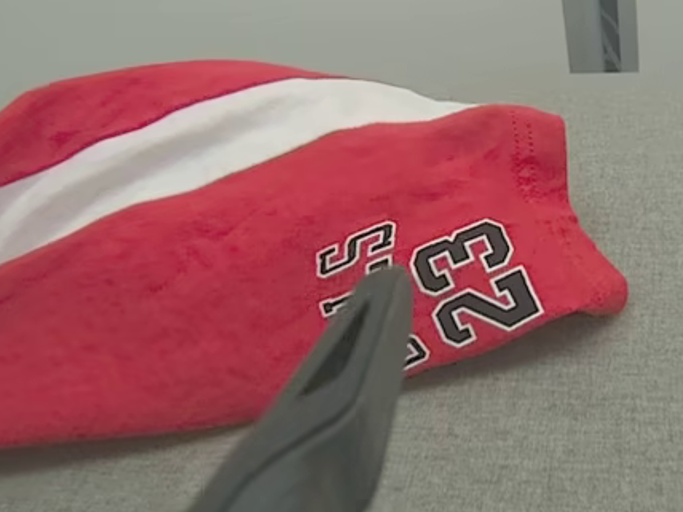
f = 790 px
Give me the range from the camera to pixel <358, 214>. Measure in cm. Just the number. 24.7
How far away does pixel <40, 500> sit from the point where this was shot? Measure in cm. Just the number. 25.9
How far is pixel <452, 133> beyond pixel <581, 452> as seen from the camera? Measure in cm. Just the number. 4.4
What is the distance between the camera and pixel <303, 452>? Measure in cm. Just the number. 8.1
